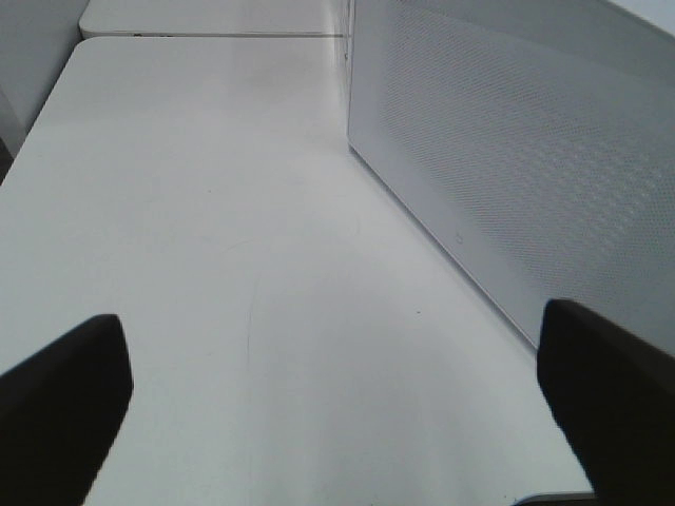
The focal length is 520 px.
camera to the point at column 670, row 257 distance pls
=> 0.263 m
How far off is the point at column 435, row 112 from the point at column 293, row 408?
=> 0.239 m
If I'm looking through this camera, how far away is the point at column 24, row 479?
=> 0.083 m
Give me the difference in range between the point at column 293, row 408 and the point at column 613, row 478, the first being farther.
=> 0.267 m
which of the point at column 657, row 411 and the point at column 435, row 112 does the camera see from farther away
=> The point at column 435, row 112
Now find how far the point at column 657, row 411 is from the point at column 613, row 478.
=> 0.022 m
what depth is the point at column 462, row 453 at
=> 0.345 m
